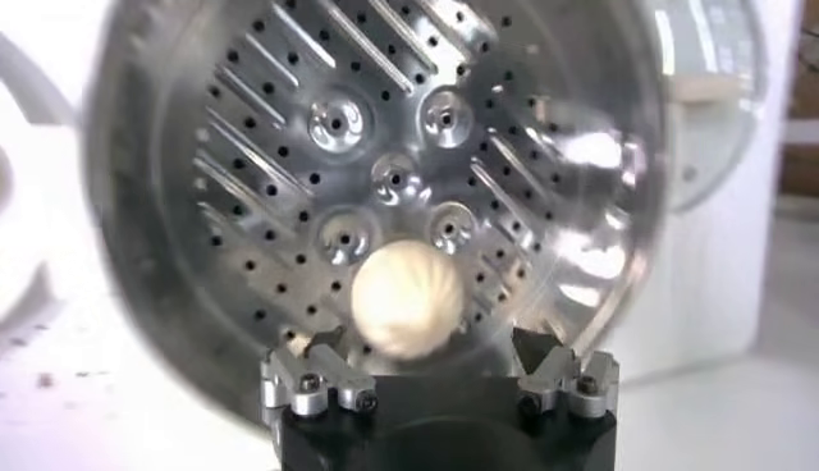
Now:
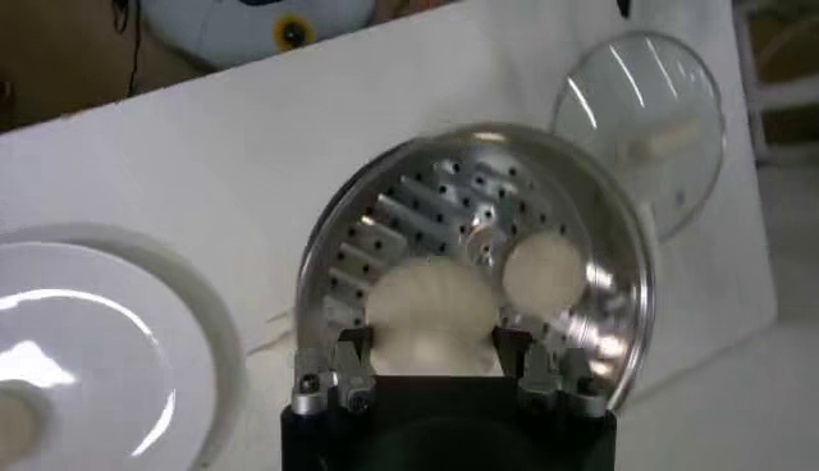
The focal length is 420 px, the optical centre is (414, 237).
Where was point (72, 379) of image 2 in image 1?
out of view
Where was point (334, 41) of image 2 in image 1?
out of view
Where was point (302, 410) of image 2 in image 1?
on the gripper
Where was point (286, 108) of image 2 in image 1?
out of view
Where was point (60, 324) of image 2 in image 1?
out of view
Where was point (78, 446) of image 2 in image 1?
out of view
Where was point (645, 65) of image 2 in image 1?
out of view
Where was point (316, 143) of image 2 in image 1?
out of view
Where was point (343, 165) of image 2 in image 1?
hidden
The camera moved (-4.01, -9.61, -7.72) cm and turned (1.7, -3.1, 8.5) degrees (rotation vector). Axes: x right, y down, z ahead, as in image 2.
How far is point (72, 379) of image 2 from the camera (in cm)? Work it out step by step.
Same point in image 1: out of view, so can't triangulate
Estimated depth ≈ 45.0 cm
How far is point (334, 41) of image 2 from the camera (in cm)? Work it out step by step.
Same point in image 1: out of view, so can't triangulate
Estimated depth ≈ 47.2 cm
